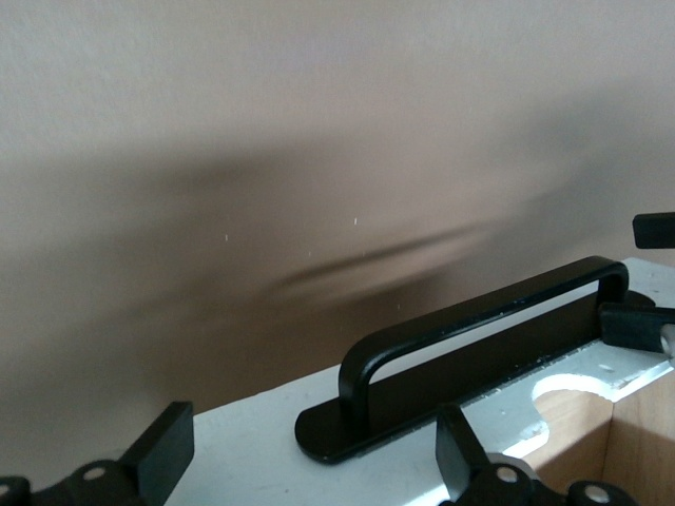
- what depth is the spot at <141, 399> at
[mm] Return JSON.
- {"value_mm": 278}
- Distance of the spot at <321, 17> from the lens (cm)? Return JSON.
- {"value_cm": 25.2}
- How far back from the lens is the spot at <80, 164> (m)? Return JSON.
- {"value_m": 0.220}
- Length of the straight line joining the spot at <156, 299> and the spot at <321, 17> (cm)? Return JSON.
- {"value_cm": 20.6}
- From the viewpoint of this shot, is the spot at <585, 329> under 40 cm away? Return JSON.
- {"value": true}
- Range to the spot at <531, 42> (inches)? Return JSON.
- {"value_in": 13.0}
